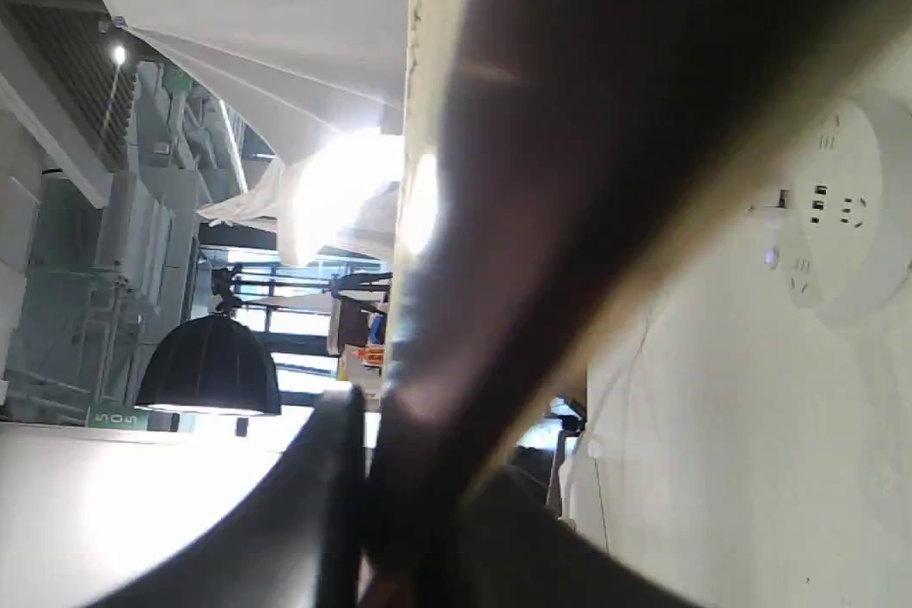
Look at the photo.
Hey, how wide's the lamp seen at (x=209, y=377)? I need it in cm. 63.3 centimetres
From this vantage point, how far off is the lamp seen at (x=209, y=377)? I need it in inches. 151.4 inches
